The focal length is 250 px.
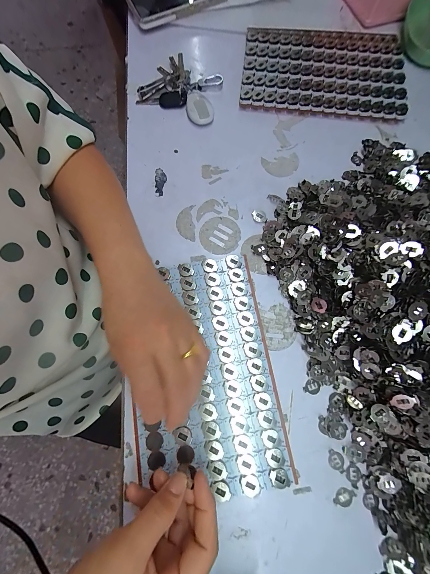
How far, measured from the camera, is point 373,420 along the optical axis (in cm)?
24.8

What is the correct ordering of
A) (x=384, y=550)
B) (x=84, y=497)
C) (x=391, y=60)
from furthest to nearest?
(x=84, y=497) > (x=391, y=60) > (x=384, y=550)

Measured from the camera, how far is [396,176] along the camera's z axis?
319 millimetres

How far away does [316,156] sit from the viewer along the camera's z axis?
0.359 metres

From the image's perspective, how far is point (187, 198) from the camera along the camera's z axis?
339 mm

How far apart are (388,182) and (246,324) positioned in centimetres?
25.8

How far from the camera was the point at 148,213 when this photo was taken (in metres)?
0.336

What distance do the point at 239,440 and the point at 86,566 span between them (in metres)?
0.147

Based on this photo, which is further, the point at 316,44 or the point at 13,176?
the point at 316,44

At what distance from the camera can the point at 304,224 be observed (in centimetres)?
30.7

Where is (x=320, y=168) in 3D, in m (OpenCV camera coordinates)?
(0.148, -0.165, 0.346)

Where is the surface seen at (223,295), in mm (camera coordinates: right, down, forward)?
(10, 10, 301)

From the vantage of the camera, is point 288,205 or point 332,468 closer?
point 332,468

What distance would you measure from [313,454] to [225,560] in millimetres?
128

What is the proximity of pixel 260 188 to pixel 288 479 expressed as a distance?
34.6cm

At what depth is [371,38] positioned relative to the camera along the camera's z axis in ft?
1.261

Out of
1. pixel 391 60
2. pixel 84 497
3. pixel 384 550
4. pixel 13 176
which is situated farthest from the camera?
pixel 84 497

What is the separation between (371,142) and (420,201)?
13.0cm

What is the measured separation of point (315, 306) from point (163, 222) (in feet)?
0.721

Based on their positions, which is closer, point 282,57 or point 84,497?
point 282,57

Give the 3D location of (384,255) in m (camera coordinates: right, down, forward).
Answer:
(0.187, -0.034, 0.272)

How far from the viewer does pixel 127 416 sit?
0.266 m

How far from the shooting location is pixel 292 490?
0.820 feet
